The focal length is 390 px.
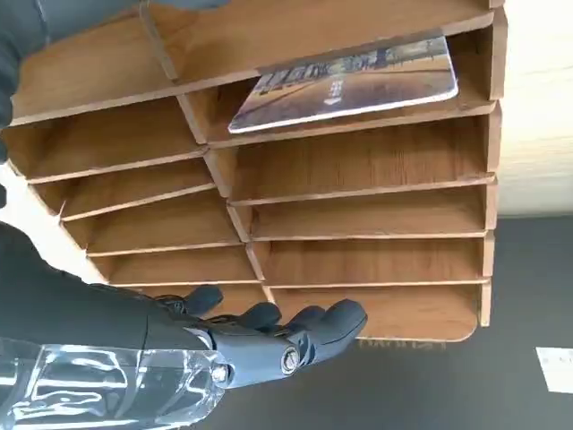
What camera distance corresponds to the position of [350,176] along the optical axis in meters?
0.154

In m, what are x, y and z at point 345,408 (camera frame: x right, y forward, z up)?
(0.039, 0.263, -0.131)

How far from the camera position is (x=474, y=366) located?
26.1cm

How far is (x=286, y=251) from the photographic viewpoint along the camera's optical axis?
0.678 feet

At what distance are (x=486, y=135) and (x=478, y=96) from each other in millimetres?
14

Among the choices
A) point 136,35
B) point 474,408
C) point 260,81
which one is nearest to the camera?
point 260,81

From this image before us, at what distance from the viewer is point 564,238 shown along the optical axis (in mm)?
319

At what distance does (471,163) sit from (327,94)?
6.9cm

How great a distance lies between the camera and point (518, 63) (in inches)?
8.41

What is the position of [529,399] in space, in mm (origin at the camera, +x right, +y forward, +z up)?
(147, 238, -112)

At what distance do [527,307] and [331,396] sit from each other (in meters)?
0.153

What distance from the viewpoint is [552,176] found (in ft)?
0.984

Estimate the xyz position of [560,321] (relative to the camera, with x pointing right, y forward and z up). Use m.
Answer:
(0.185, 0.269, -0.072)

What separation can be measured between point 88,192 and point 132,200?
0.036m

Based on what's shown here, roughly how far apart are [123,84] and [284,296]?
13.2 centimetres

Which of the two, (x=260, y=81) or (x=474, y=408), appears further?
(x=474, y=408)

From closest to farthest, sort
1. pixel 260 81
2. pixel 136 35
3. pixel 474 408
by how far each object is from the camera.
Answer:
pixel 260 81 → pixel 136 35 → pixel 474 408

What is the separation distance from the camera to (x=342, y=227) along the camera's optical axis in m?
0.173

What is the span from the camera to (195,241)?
19.8cm

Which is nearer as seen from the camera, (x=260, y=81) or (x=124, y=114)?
(x=260, y=81)

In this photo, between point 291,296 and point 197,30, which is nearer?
point 197,30

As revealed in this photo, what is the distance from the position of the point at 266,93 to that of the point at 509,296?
0.871ft

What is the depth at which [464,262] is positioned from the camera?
0.563ft
